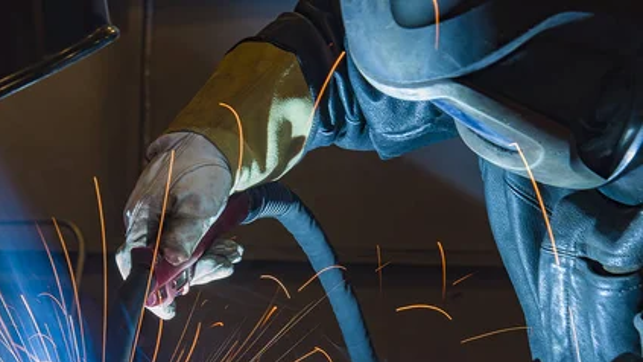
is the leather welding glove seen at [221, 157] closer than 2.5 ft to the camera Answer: Nope
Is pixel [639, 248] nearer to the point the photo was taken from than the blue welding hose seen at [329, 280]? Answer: Yep
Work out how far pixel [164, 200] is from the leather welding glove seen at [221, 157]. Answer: About 0.3 ft
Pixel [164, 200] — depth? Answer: About 5.0 ft
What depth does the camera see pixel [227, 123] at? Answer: About 5.2 ft
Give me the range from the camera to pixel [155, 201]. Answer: About 5.1 ft
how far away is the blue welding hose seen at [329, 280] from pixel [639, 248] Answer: About 1.5 ft
